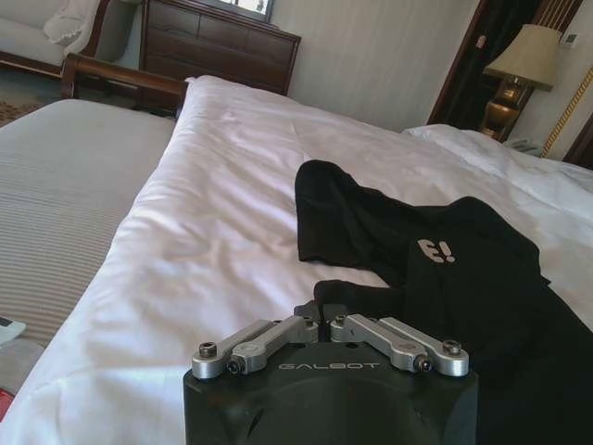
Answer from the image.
> How far does pixel (x=377, y=51) lie from the point of view of this shot?
The depth of pixel (x=377, y=51) is 3.34 m.
> Which of pixel (x=415, y=15) and pixel (x=208, y=250) is at the front, depth-wise?
Of pixel (x=415, y=15) and pixel (x=208, y=250), the shallower in depth is pixel (x=208, y=250).
> Of pixel (x=497, y=36) and pixel (x=63, y=88), which is a longer way from the camera?
Of pixel (x=497, y=36) and pixel (x=63, y=88), the more remote from the camera is pixel (x=497, y=36).
> From where this photo was taken, how far away is pixel (x=431, y=23)?
Along the camera's viewing axis, pixel (x=431, y=23) is 3.28 m out.
> what is distance between pixel (x=63, y=88) and pixel (x=377, y=51)
The segment joining pixel (x=63, y=88) and pixel (x=377, y=51) has a length of 2.76 m.
> How much distance separates the camera from pixel (x=67, y=240)?
Seen from the camera, pixel (x=67, y=240) lies at a depth of 0.66 m.
